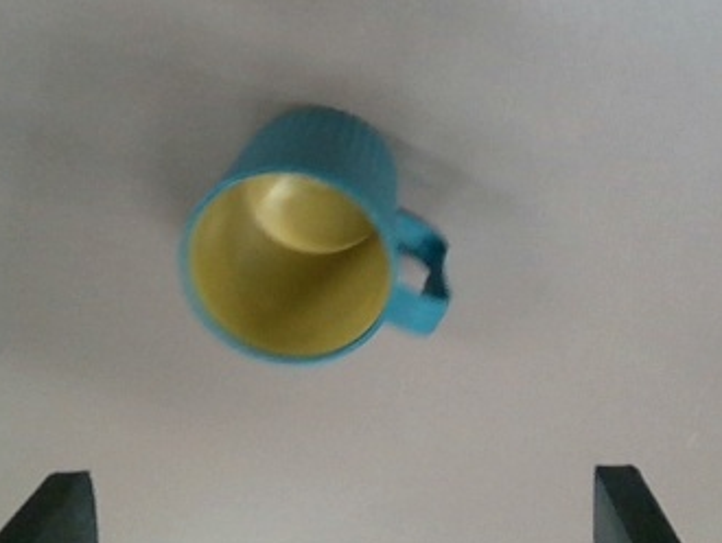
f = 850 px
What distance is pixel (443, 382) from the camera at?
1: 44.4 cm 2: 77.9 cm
1
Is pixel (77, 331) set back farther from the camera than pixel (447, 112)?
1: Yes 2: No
1
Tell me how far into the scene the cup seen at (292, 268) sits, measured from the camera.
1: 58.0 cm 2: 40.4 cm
2
